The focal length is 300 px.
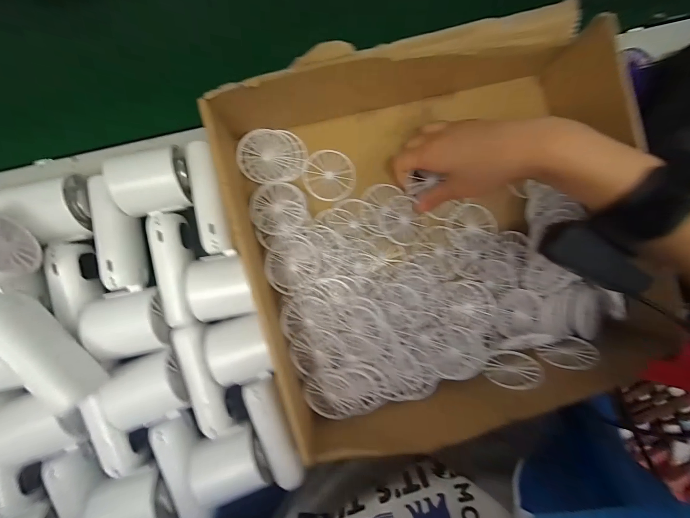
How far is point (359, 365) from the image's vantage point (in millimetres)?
280

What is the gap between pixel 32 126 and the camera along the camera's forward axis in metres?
0.548

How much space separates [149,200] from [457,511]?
0.357 meters

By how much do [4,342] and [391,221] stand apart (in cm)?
30.9

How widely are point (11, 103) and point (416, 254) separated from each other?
0.730 m

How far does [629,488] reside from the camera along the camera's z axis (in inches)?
8.01

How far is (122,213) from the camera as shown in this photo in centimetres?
25.5

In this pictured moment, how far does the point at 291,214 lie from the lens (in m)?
0.284

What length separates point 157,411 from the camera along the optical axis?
0.263 meters

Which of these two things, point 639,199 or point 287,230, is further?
point 287,230

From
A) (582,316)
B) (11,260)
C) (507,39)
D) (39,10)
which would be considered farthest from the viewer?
(39,10)

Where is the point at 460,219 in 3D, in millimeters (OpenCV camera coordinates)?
(122, -41, 316)

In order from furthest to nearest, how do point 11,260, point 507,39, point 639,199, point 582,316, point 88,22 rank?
point 88,22 > point 582,316 > point 507,39 > point 11,260 > point 639,199

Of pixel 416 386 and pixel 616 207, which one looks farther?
pixel 416 386

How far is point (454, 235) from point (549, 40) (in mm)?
191

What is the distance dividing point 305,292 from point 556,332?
0.852ft

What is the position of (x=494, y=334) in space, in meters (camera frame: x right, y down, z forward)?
(0.153, 0.078, 0.307)

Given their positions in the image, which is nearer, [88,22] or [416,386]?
[416,386]

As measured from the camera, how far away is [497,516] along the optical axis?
0.699ft

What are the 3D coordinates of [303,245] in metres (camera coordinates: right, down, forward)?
(-0.040, -0.013, 0.285)

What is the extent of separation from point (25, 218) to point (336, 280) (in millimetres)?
254

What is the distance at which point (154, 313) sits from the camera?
0.829 feet

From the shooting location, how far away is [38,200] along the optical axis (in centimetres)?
23.6
